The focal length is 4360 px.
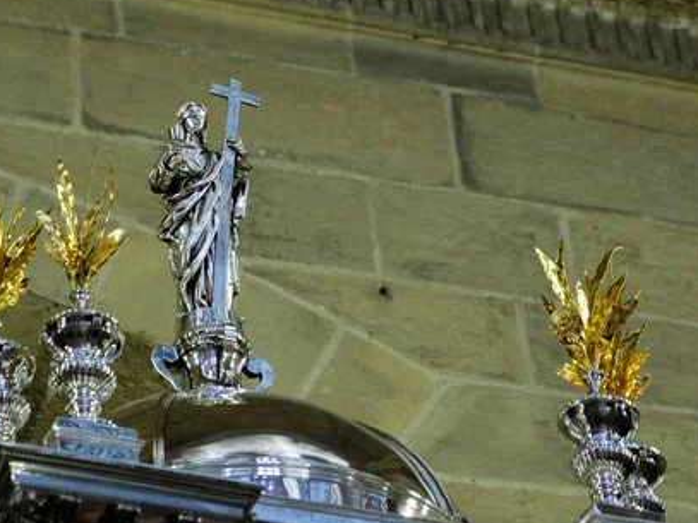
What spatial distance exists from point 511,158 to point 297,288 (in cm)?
111

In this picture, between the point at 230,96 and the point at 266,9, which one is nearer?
the point at 230,96

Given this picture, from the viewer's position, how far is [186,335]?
701 cm

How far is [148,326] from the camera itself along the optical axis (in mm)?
9140

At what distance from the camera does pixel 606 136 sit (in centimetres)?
1073

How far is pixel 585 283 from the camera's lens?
7195 mm

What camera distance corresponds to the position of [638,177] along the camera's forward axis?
1062 cm

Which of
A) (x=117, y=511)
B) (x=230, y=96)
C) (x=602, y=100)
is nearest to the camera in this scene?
(x=117, y=511)

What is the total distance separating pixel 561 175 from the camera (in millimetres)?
10466

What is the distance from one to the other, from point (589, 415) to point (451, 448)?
263 cm

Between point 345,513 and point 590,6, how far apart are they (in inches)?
201

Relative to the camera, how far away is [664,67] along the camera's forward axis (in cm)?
1111

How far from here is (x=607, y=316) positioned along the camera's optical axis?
23.2 feet

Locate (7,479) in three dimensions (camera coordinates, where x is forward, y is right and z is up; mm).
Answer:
(5726, -448, -286)

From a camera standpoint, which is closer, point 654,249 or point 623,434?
point 623,434

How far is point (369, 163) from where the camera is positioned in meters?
10.1

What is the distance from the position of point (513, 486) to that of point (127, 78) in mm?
1399

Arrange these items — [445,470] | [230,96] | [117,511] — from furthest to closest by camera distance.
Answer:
[445,470]
[230,96]
[117,511]

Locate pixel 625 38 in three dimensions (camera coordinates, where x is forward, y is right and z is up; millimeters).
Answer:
(11174, 707, 571)

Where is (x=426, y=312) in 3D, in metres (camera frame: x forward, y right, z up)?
(9.67, 0.17, -0.11)

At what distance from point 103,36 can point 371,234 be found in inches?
31.0

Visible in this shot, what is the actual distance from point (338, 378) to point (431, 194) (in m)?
0.91
